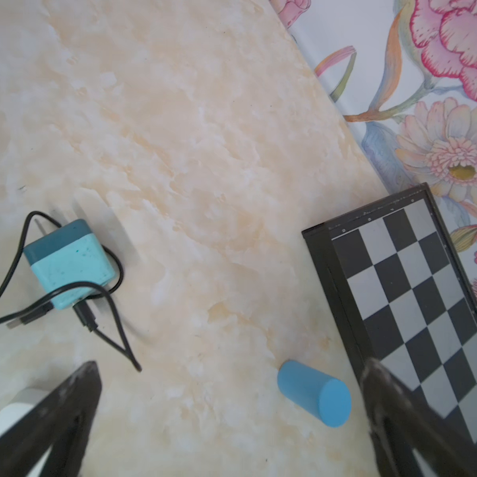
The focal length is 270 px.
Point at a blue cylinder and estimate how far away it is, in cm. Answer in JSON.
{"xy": [314, 392], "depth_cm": 19.7}
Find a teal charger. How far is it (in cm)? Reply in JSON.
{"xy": [70, 264], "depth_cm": 17.6}
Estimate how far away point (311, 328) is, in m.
0.263
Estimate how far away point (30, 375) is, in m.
0.180
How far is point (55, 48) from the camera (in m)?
0.232
